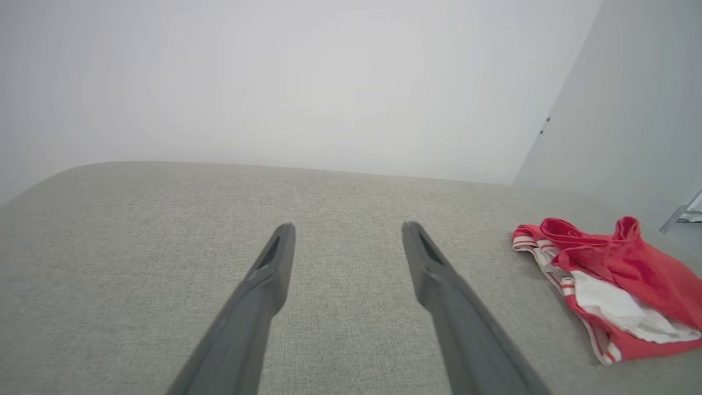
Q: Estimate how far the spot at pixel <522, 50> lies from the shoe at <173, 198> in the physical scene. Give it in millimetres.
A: I don't see the shoe anywhere in the frame.
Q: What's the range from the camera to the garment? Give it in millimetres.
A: 275 mm
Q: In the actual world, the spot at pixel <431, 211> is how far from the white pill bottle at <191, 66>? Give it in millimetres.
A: This image doesn't seem to have a white pill bottle in it.
